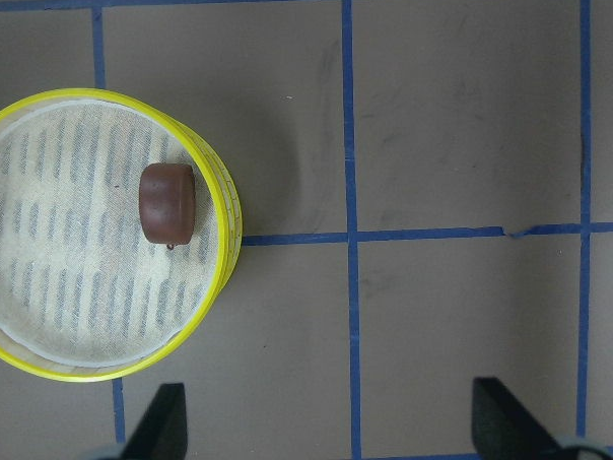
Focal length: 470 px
* **the dark reddish-brown bun at (168, 202) left or right of hand:** left
* **the dark reddish-brown bun at (168, 202) height off gripper centerline, wrist view:** up: 51 mm
